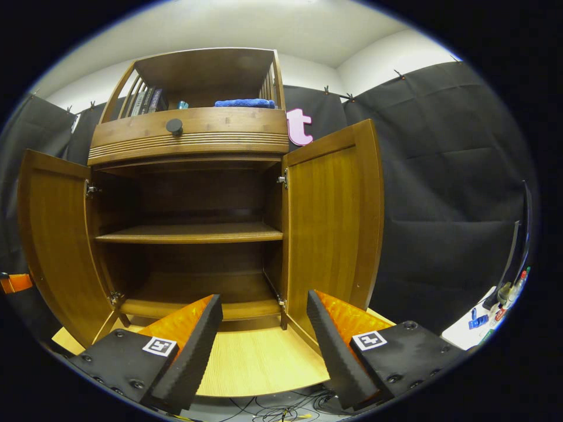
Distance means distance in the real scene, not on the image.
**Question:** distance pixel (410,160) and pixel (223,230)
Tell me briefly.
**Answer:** Straight-line distance, pixel (410,160) to pixel (223,230): 15.0 in.

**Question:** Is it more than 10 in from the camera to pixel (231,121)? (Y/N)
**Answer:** N

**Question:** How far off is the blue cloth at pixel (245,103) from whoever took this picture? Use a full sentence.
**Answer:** Looking through the camera, the blue cloth at pixel (245,103) is about 6.2 in away.

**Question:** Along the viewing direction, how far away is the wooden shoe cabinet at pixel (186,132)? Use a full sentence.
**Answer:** In this image, the depth of the wooden shoe cabinet at pixel (186,132) is roughly 5.1 in.

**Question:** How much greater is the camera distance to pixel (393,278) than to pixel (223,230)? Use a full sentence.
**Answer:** The difference in camera distance, pixel (393,278) minus pixel (223,230), is 5.2 in.

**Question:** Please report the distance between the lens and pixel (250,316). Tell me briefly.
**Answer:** Pixel (250,316) lies at roughly 6.8 in from the camera.

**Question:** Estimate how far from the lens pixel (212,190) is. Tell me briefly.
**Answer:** Pixel (212,190) is at a depth of 10.6 in.

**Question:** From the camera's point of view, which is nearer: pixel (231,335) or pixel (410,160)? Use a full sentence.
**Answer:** Pixel (231,335) and pixel (410,160) differ in depth, and the closer of them is pixel (231,335).

